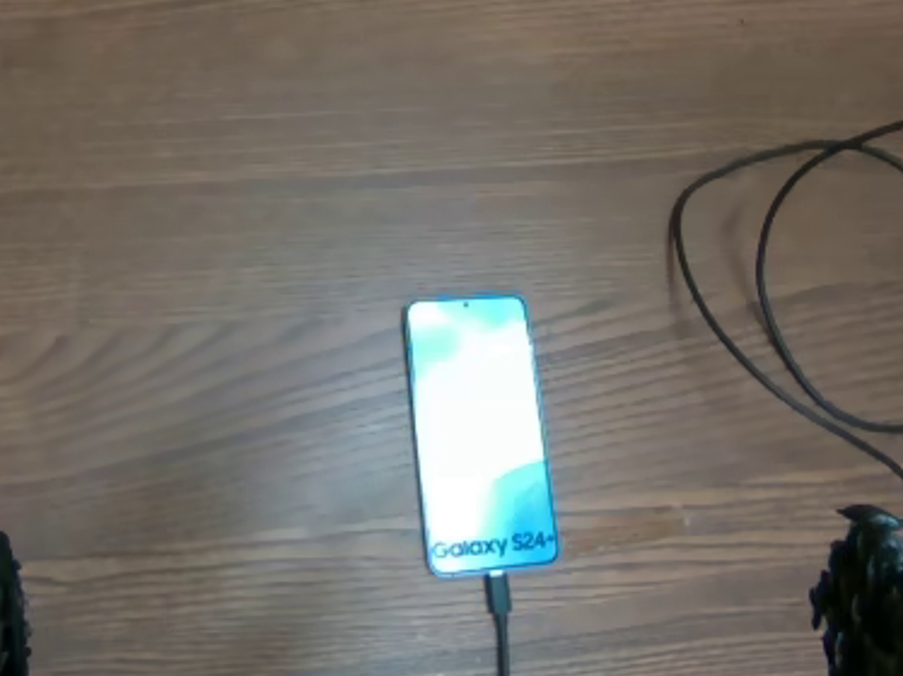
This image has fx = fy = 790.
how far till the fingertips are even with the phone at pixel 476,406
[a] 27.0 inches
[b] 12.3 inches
[b]
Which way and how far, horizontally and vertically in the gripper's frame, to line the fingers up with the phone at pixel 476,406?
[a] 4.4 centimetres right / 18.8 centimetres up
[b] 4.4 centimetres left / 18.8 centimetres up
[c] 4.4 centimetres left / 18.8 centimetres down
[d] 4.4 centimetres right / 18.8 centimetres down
[d]
